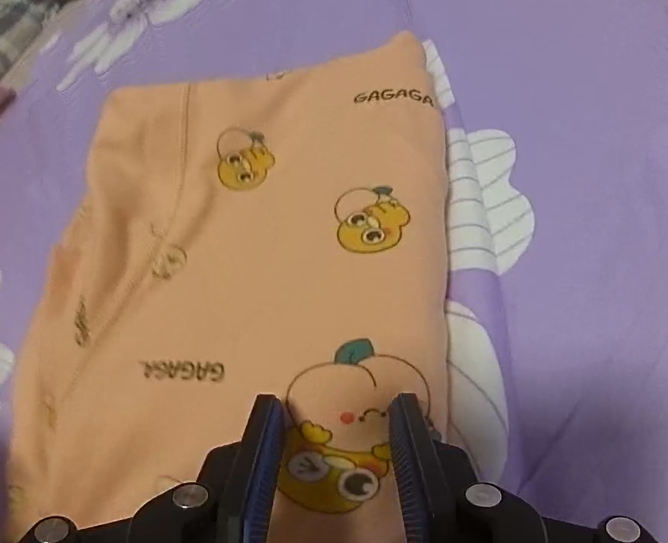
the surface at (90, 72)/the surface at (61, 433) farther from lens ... The surface at (90, 72)
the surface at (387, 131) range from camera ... 0.170 m
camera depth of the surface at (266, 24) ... 0.317 m
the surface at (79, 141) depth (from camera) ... 0.337 m
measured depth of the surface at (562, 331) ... 0.138 m
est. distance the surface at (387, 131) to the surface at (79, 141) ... 0.289 m
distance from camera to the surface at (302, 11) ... 0.308 m
